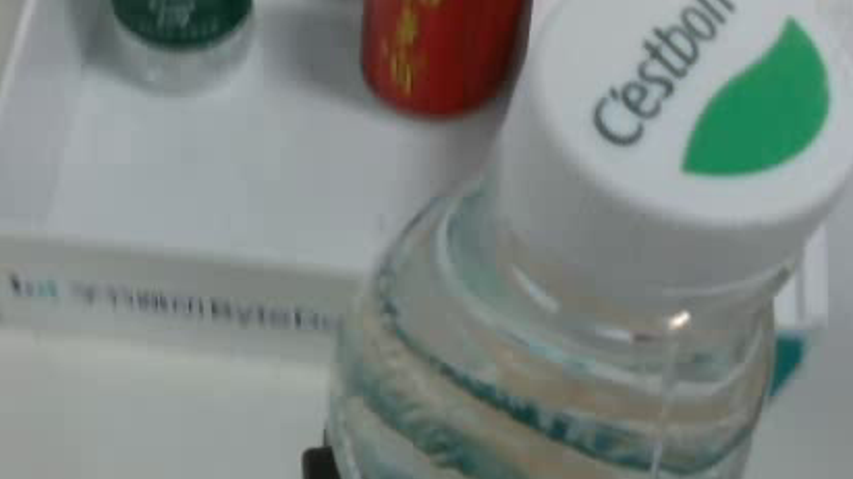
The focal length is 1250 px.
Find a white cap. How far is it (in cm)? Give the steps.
Position in the image: (681, 135)
Endpoints: (521, 76), (838, 187)
Size in the image = √((838 − 521)² + (187 − 76)²) = 336 px
Actual size ≈ 2.9 cm
Depth = focal length × actual size / size in the image = 1250 × 2.9 / 336 = 10.8 cm
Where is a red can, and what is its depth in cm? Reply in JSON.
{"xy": [447, 15], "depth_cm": 47.5}
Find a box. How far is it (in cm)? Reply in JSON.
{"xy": [221, 218], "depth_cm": 52.3}
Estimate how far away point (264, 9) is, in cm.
57.1
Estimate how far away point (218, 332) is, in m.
0.479
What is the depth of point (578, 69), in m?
0.114
